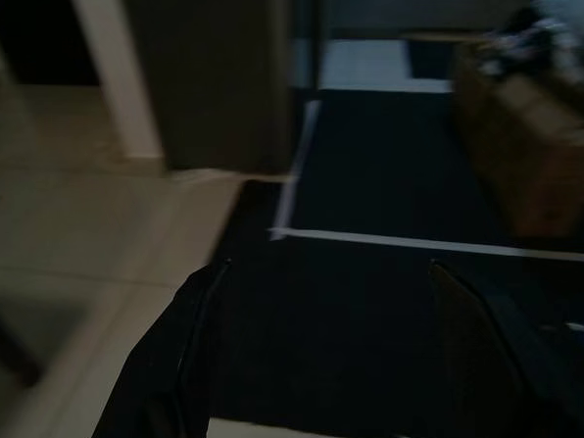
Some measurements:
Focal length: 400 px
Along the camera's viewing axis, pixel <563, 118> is 106.1 cm out.
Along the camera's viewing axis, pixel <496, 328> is 7.7 cm out.
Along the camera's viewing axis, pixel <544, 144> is 106.8 cm out.
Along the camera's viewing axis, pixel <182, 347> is 7.2 cm out.
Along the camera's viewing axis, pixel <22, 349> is 88.3 cm out.
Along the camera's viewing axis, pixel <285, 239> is 122.3 cm out.
